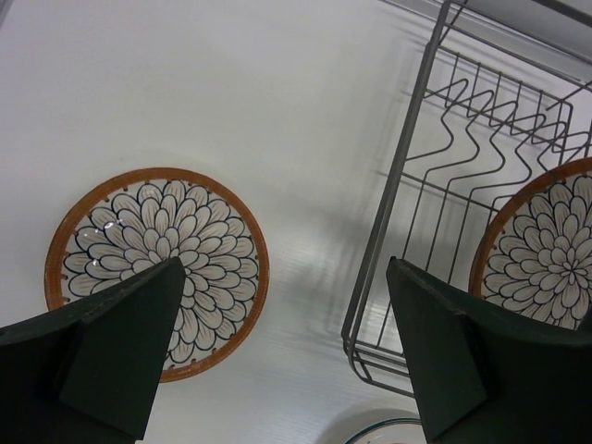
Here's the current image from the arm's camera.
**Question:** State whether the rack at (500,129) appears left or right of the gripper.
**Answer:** Right

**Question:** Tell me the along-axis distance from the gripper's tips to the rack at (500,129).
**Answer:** 31 cm

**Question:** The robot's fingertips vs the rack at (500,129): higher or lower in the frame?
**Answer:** Lower

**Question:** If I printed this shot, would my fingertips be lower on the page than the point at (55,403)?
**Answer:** No

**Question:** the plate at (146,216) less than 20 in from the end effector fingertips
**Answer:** Yes

